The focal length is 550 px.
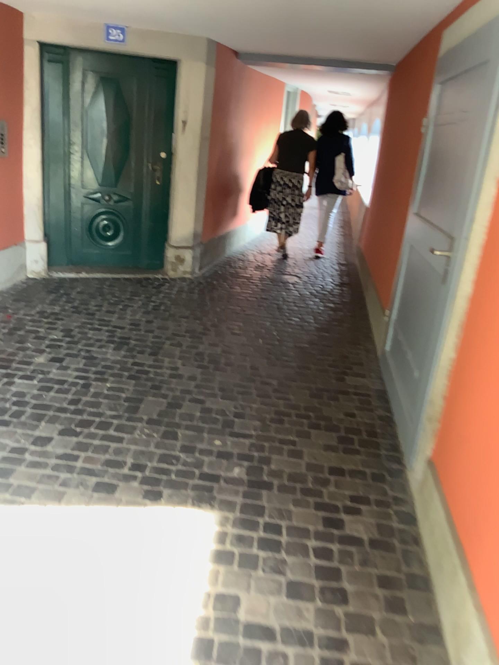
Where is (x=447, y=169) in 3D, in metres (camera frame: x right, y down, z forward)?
(0.95, -0.75, 2.64)

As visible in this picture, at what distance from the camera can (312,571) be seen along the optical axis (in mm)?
1950

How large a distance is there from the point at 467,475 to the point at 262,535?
2.58 ft

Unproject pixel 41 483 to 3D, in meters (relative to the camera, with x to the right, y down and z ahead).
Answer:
(-0.84, 0.64, 2.24)

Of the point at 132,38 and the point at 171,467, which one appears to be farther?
the point at 132,38

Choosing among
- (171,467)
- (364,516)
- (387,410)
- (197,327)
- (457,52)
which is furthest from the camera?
(197,327)

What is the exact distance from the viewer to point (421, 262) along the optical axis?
9.71 ft

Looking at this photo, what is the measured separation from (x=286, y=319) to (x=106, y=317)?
1390 mm

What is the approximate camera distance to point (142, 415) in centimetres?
285

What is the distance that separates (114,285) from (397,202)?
258 centimetres

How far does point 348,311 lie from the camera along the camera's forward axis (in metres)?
4.67

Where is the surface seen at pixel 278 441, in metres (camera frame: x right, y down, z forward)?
(0.15, 0.58, 2.74)

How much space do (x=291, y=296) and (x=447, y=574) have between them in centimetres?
323

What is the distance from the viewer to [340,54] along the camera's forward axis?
15.1 feet

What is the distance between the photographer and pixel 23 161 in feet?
14.5

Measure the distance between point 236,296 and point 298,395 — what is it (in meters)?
1.78

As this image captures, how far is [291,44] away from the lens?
4496mm

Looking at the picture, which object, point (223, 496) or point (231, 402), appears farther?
point (231, 402)

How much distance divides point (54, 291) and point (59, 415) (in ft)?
6.91

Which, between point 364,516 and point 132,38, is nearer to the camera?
point 364,516

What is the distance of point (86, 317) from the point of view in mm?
4094

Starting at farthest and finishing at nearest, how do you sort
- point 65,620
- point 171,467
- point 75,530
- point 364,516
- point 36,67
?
point 36,67, point 171,467, point 364,516, point 75,530, point 65,620

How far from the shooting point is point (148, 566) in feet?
6.20
